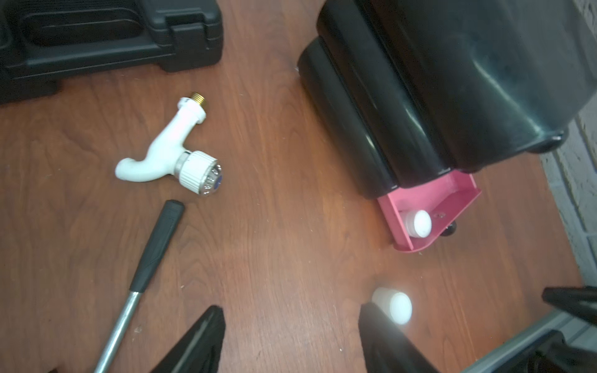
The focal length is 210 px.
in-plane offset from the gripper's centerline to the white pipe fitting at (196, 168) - 9cm to the left, 2cm up
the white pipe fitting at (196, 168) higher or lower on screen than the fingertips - higher
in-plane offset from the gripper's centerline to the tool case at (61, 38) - 21cm to the left, 12cm up
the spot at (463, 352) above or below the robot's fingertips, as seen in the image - below
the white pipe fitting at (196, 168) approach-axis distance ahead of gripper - 12cm
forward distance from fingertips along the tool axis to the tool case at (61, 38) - 17cm
